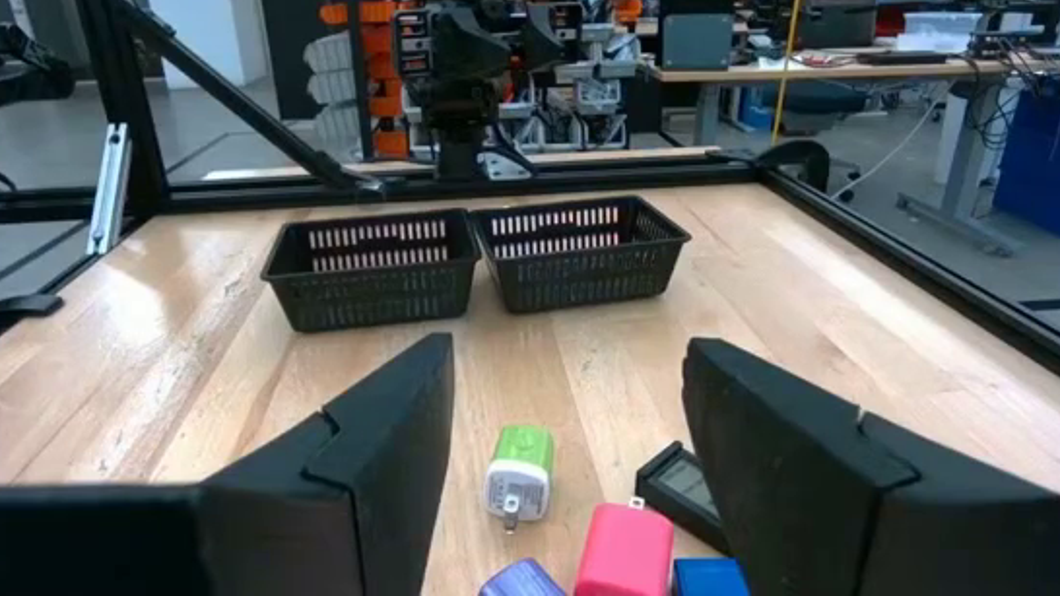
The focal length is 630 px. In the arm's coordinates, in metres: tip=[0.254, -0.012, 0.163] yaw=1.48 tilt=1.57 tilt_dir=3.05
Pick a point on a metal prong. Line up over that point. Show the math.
Metal prong: pixel (513, 499)
Spot straight below the gripper: below the image
Offset right in the image ≈ -0.012 m
Offset up in the image ≈ 0.124 m
Image right, in the arm's axes = (cos(yaw), sin(yaw)) = (cos(1.48), sin(1.48)) = (0.091, 0.996)
Image up, in the arm's axes = (-sin(yaw), cos(yaw)) = (-0.996, 0.091)
Move = offset right × image right + offset up × image up = -0.012 × (0.091, 0.996) + 0.124 × (-0.996, 0.091) = (-0.125, -0.001) m
Goal = tip + move = (0.254, -0.012) + (-0.125, -0.001) = (0.129, -0.013) m
Length of the move = √((-0.125)² + (-0.001)²) = 0.125 m
Lined up to begin with (within 0.02 m)? 0.125 ≥ 0.02, so no
